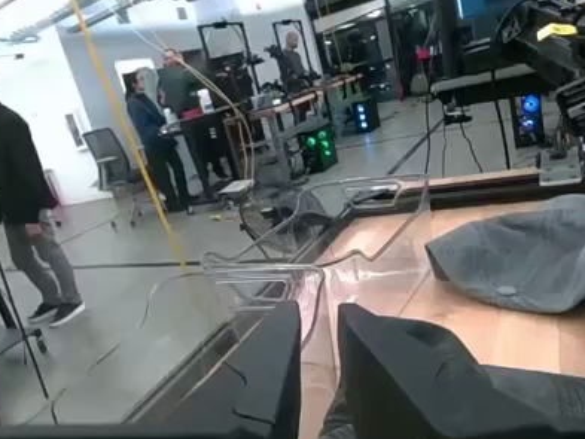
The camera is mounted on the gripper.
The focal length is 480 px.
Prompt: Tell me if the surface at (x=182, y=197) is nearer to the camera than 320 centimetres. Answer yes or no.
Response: no

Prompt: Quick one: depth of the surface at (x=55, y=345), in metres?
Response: 2.789 metres

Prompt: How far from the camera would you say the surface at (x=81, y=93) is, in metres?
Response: 4.881 metres

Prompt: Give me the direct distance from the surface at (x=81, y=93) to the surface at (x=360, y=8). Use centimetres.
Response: 305.1 centimetres

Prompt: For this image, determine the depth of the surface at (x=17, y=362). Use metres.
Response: 2.629 metres

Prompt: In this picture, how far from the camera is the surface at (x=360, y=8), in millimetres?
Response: 5158 millimetres

